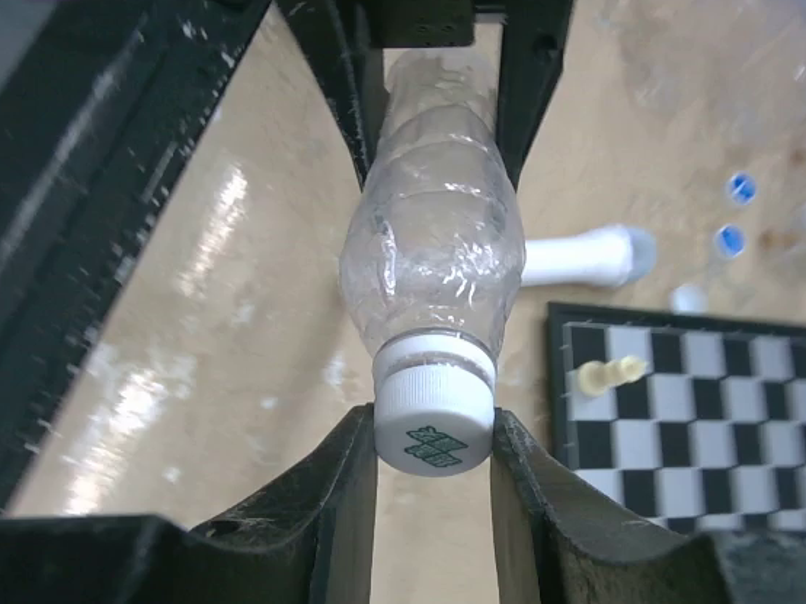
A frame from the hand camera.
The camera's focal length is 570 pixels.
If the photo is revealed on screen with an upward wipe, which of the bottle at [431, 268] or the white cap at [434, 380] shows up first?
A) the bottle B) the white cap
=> B) the white cap
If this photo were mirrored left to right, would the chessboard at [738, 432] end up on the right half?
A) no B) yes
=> A) no
